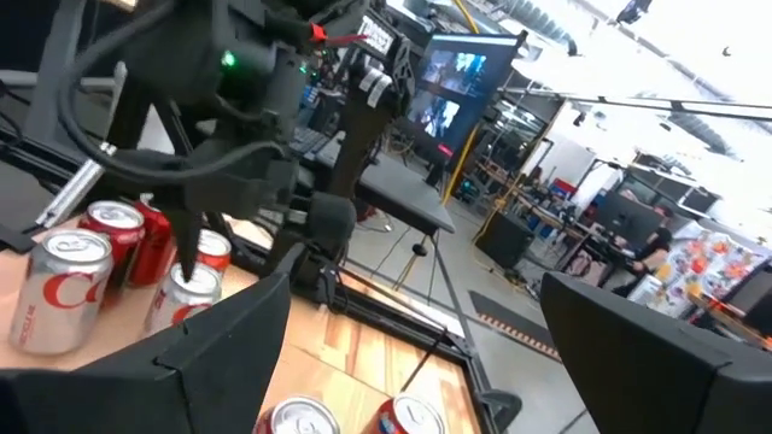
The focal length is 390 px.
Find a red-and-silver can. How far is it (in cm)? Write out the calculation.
Location: (70, 259)
Edge pixels: (45, 353), (80, 229)
Size in the image = sqrt((80 - 45)^2 + (353 - 229)^2) = 129 px
Actual size: about 13.0 cm
Depth = focal length * actual size / size in the image = 390 * 13.0 / 129 = 39.3 cm
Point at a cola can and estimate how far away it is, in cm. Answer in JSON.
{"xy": [298, 415], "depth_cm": 28.6}
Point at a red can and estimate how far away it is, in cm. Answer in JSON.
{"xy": [157, 247], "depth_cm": 51.9}
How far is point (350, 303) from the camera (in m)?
0.760
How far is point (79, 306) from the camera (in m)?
0.384
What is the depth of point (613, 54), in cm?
427.9
